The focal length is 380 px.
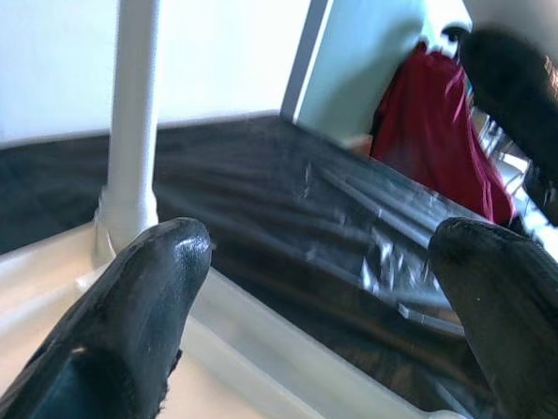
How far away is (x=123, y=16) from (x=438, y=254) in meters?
0.24

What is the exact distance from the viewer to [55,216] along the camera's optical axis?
40.2cm

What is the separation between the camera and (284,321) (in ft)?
1.04

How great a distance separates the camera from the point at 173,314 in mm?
77

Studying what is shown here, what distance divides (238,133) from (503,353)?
752mm

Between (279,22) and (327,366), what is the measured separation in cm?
71.4

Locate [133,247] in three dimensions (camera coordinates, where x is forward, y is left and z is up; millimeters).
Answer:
(79, 30, -8)

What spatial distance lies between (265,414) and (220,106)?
598mm

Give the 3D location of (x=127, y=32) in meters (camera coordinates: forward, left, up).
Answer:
(0.245, 0.097, 0.113)

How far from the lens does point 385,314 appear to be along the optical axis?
1.335 feet

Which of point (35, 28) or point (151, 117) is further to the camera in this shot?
point (35, 28)

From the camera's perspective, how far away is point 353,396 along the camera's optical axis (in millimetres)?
275

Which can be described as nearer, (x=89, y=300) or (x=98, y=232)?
(x=89, y=300)

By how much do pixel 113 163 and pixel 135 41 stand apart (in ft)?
0.30

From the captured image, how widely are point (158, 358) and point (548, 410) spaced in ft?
0.22

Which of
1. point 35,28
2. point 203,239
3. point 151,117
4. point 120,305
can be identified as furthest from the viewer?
point 35,28

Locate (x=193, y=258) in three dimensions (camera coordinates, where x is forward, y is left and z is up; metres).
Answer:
(0.089, 0.020, -0.011)

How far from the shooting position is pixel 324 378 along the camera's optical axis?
0.925 feet

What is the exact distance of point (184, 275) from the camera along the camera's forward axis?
0.274ft

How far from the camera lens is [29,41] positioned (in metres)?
0.39

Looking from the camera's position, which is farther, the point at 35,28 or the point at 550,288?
the point at 35,28

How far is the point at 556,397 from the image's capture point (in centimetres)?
6.1

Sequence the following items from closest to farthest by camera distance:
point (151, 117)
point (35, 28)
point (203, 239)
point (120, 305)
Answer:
point (120, 305)
point (203, 239)
point (151, 117)
point (35, 28)
